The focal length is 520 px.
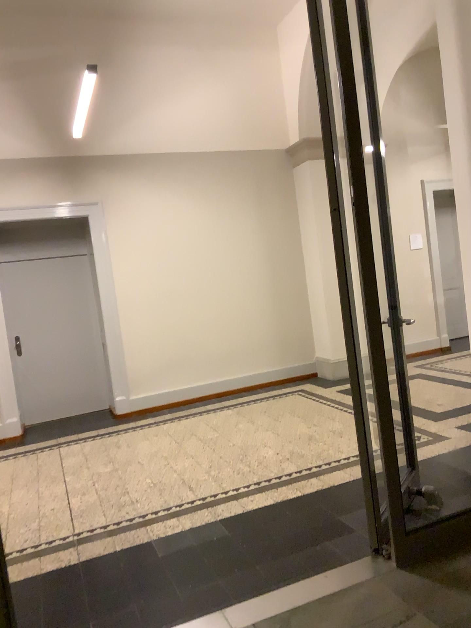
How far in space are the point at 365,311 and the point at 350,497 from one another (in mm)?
1382

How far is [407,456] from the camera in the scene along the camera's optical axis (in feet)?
8.12

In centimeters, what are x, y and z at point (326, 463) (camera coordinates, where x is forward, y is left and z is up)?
(382, -67, -114)

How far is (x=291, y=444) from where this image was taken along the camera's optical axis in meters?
4.34

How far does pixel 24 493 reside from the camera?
3.96 metres

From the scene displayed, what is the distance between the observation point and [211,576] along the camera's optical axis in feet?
8.32

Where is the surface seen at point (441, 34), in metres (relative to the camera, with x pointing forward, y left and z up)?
(3.02, -1.20, 1.58)

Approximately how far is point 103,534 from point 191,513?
55cm

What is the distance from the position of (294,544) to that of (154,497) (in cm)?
123

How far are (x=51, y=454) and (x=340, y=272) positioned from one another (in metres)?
3.65

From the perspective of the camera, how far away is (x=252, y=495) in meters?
3.46

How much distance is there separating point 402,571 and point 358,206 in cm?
167

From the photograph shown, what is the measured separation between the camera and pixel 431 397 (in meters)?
4.94

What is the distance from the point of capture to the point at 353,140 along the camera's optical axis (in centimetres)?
239

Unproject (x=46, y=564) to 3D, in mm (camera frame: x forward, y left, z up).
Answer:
(2861, 1028, -1407)

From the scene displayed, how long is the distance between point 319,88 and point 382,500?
194cm

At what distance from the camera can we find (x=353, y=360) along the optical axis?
254 centimetres

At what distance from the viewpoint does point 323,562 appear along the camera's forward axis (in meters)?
2.54
